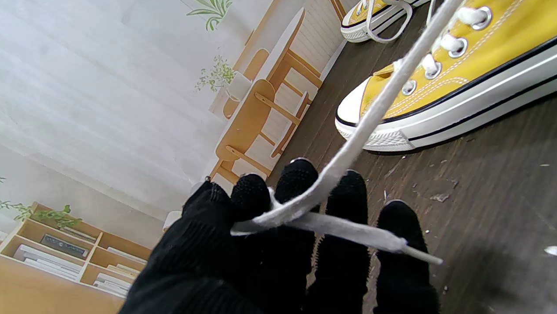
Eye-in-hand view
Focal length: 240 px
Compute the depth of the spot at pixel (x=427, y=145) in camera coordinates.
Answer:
Its depth is about 0.182 metres.
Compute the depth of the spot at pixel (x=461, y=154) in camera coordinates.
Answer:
Its depth is about 0.159 metres.
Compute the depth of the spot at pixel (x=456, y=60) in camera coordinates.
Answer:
Its depth is about 0.154 metres.
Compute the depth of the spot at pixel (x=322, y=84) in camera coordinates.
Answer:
Its depth is about 0.466 metres.
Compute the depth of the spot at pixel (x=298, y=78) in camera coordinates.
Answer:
Its depth is about 0.470 metres.
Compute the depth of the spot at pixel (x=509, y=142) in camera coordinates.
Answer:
Its depth is about 0.140 metres.
